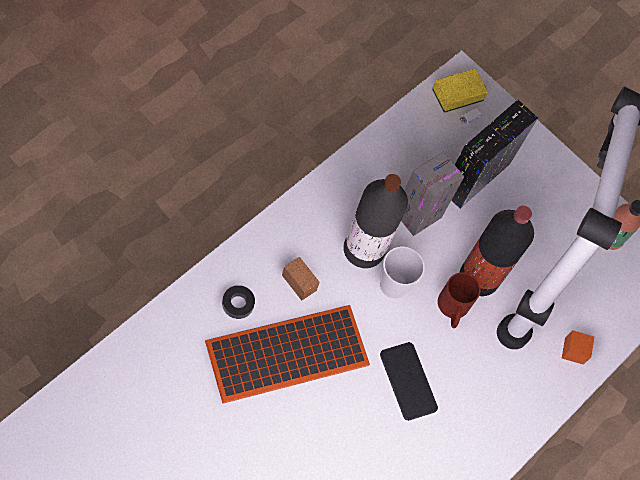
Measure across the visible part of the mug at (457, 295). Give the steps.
True span ≈ 9.6 cm
Edges: (444, 314), (472, 276)
Apparent span = sqrt((472 - 444)^2 + (314 - 276)^2) = 47 px
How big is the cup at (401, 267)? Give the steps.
True span ≈ 10.7 cm
Edges: (381, 288), (417, 252)
Apparent span = sqrt((417 - 381)^2 + (288 - 252)^2) = 51 px
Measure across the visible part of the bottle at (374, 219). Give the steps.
True span ≈ 8.2 cm
Edges: (356, 212), (396, 228)
Apparent span = sqrt((396 - 356)^2 + (228 - 212)^2) = 43 px
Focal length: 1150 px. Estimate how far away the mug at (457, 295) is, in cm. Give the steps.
Distance = focal length * true span / apparent span = 1150 * 9.6 / 47 = 234.9 cm
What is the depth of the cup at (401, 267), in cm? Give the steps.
Distance = focal length * true span / apparent span = 1150 * 10.7 / 51 = 241.3 cm
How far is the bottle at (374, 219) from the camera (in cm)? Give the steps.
Distance = focal length * true span / apparent span = 1150 * 8.2 / 43 = 219.3 cm
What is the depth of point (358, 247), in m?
2.290
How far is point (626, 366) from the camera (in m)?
3.044
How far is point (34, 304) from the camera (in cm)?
289.2
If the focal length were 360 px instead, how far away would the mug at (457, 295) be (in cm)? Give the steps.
Distance = focal length * true span / apparent span = 360 * 9.6 / 47 = 73.5 cm
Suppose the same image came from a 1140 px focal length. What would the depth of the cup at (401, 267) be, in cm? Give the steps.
Distance = focal length * true span / apparent span = 1140 * 10.7 / 51 = 239.2 cm
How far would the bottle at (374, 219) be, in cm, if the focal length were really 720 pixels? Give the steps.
Distance = focal length * true span / apparent span = 720 * 8.2 / 43 = 137.3 cm
